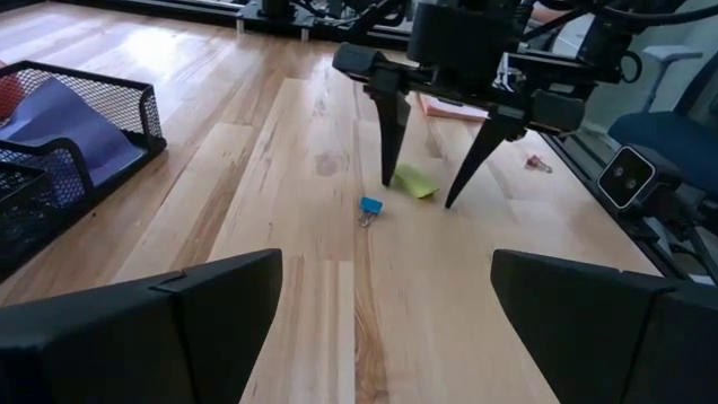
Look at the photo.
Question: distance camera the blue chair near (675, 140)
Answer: 1395mm

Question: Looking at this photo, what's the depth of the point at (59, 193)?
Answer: 222mm

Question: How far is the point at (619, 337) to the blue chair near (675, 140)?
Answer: 1796mm

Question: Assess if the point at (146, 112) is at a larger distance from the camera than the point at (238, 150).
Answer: no

